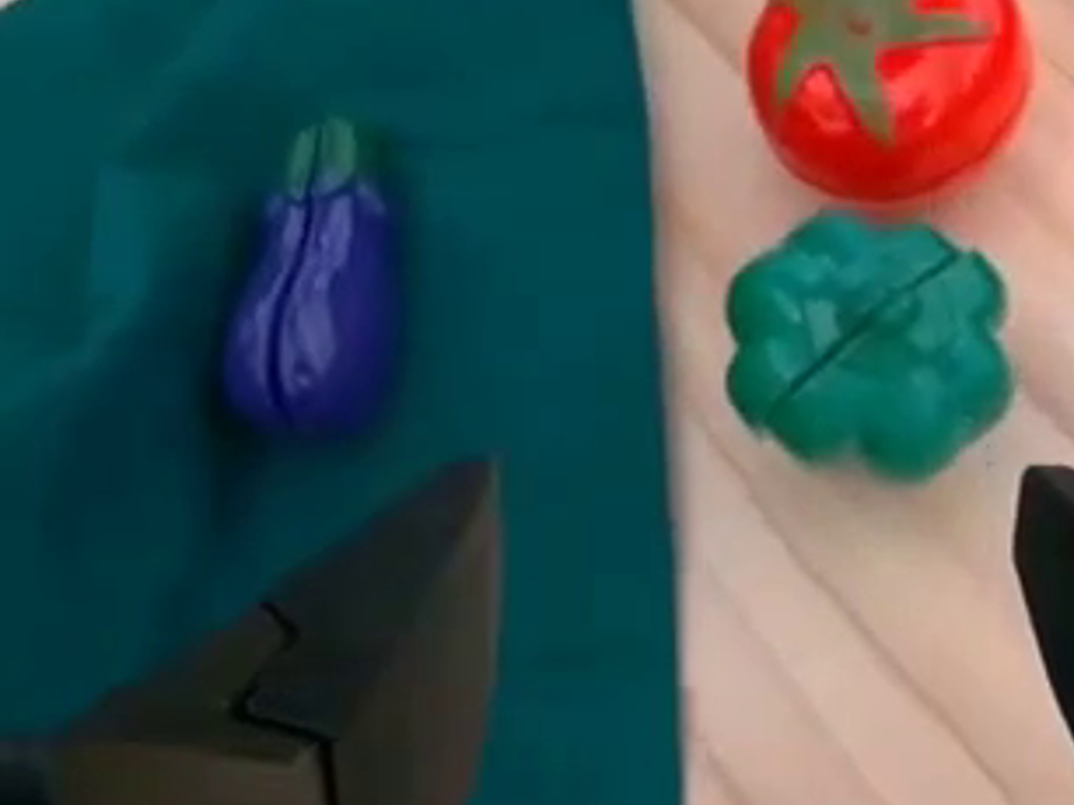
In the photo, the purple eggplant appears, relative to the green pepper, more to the left.
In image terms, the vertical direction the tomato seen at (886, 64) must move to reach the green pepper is down.
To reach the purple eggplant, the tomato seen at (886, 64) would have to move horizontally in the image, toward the left.
